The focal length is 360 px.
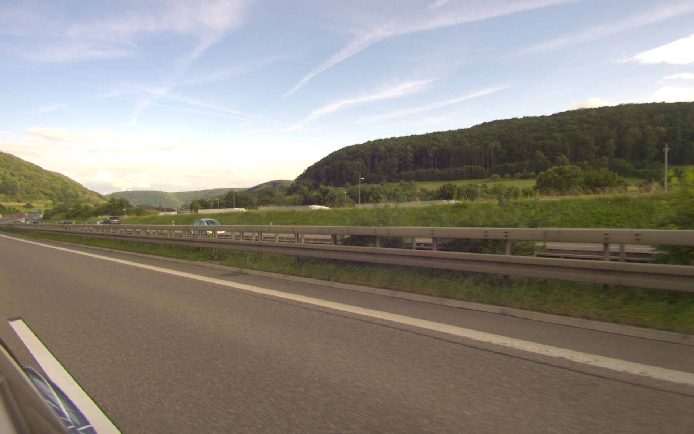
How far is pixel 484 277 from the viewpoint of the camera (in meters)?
6.51

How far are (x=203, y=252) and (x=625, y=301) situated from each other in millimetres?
12039

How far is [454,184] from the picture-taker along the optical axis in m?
78.1

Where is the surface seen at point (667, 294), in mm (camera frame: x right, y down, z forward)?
(4312, 1019, 4778)

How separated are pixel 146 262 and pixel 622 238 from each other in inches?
533

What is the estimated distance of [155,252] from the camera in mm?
14761

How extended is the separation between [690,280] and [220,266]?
404 inches

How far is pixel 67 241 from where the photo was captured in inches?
956

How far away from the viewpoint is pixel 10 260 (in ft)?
47.1

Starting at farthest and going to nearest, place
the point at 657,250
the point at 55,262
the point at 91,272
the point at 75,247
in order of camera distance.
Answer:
the point at 75,247 > the point at 55,262 > the point at 91,272 > the point at 657,250

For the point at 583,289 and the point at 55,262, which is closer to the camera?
the point at 583,289

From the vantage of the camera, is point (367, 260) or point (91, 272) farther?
point (91, 272)

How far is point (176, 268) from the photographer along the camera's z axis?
11268mm

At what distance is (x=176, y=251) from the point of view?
14.2 meters

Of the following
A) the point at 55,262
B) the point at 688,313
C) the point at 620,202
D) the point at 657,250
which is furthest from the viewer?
the point at 620,202

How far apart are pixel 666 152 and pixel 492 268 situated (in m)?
31.6

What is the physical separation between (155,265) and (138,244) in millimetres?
6188

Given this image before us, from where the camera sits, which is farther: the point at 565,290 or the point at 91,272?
the point at 91,272

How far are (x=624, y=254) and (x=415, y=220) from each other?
24.9 meters

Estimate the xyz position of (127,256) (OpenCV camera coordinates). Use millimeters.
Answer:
(-9038, 1681, 15177)

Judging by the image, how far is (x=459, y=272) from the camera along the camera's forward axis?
23.6ft

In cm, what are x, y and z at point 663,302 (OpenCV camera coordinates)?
(417, 110, 467)

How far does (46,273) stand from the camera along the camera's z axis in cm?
1045
